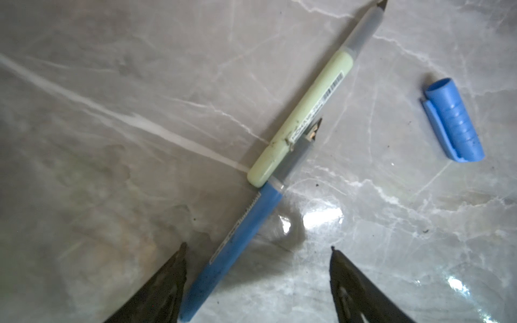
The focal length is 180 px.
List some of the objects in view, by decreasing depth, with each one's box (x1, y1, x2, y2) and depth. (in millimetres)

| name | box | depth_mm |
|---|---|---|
| blue pen cap | [422, 78, 485, 162] | 112 |
| blue fountain pen | [179, 118, 322, 322] | 96 |
| light green fountain pen | [247, 0, 387, 188] | 95 |

